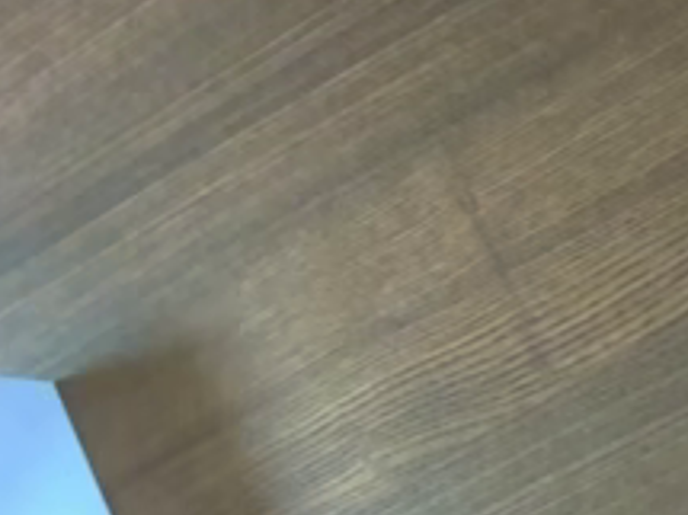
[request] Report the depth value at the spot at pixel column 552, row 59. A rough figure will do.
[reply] 15 inches
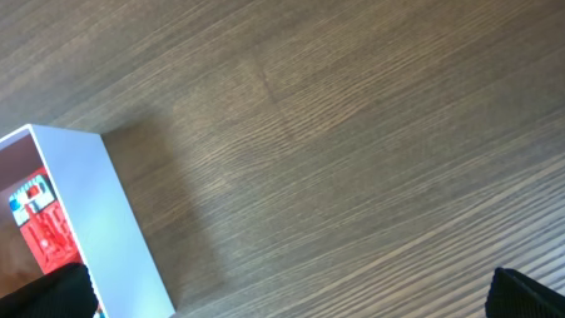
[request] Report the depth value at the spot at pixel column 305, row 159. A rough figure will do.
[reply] 15 inches
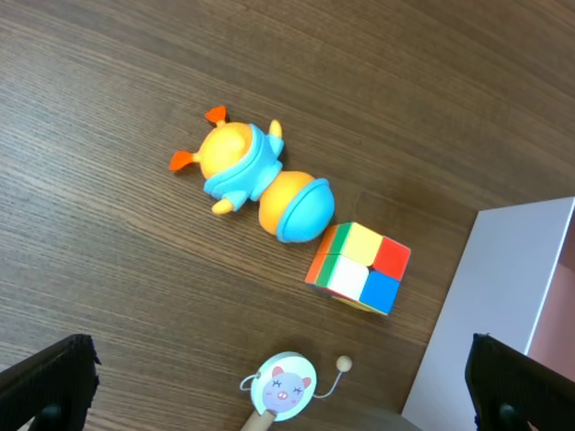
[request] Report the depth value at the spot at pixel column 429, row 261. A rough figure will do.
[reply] 13 inches
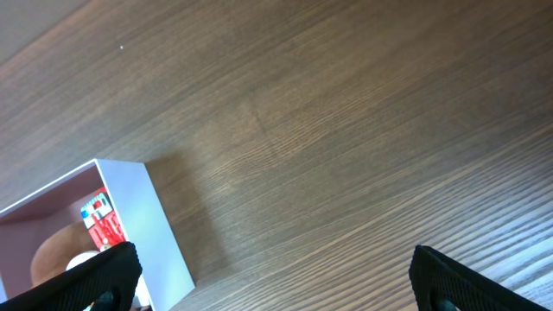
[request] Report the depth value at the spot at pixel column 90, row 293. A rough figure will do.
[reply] 3 inches
